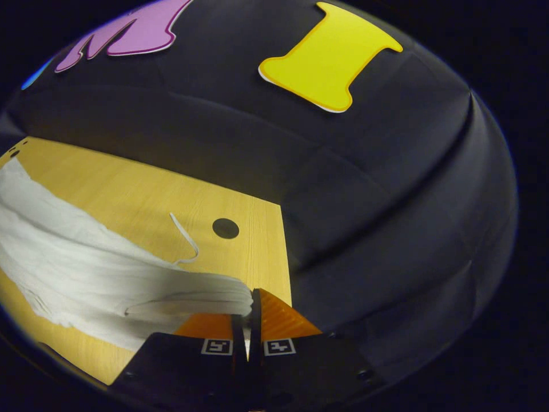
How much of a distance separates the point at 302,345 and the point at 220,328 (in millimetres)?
42

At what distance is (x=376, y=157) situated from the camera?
0.308 m

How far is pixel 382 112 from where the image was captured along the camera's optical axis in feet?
0.723

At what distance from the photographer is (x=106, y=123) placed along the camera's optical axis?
26.3cm

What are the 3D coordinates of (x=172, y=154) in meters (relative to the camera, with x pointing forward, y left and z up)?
(0.397, 0.255, 0.154)

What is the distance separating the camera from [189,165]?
43.4 cm

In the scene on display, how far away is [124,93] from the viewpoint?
0.218 metres

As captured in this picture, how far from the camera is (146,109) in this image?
272mm

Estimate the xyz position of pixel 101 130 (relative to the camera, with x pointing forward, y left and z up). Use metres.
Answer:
(0.271, 0.435, 0.237)

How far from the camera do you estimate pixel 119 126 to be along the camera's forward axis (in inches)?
11.21

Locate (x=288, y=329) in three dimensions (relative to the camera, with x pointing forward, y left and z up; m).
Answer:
(0.072, -0.010, -0.069)

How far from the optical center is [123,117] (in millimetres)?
268

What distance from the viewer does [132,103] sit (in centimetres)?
24.8
